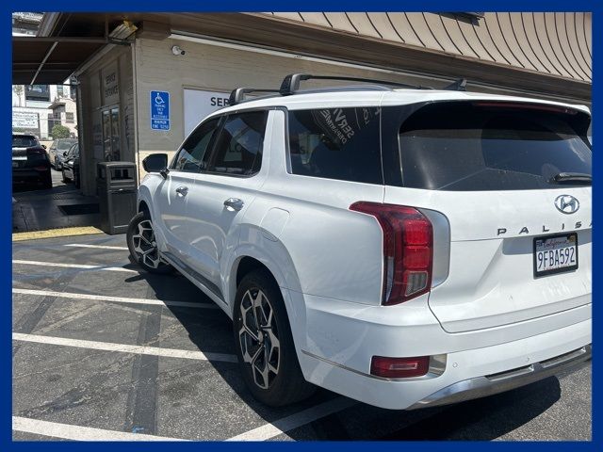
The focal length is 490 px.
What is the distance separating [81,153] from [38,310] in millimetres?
10017

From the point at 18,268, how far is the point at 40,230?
2.81 metres

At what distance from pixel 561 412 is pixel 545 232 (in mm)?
1345

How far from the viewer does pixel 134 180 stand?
28.7 ft

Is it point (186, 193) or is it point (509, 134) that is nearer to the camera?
point (509, 134)

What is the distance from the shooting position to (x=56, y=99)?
72.2 meters

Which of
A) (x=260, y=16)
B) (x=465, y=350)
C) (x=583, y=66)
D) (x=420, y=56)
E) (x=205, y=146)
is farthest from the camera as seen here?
(x=583, y=66)

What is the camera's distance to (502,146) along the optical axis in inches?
102

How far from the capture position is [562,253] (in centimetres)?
260

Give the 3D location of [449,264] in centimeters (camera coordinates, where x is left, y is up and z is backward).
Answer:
(-68, -18, -224)

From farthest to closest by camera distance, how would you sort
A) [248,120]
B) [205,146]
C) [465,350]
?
1. [205,146]
2. [248,120]
3. [465,350]

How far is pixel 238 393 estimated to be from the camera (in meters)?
3.30

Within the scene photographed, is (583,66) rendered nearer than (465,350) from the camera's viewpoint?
No

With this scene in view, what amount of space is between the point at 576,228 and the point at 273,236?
1.65 metres

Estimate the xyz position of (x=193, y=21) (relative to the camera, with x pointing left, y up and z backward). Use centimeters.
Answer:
(190, 361, -862)

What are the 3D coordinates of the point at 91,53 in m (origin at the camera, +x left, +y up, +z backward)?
(4.79, 3.95, -11.17)

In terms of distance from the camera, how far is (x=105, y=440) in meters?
2.80

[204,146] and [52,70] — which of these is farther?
[52,70]

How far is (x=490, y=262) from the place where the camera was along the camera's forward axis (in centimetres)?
232

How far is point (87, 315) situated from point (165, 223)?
45.7 inches

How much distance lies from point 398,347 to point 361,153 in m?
0.99

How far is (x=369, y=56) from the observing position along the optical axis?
1136 cm

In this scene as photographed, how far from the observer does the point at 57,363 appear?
376 centimetres
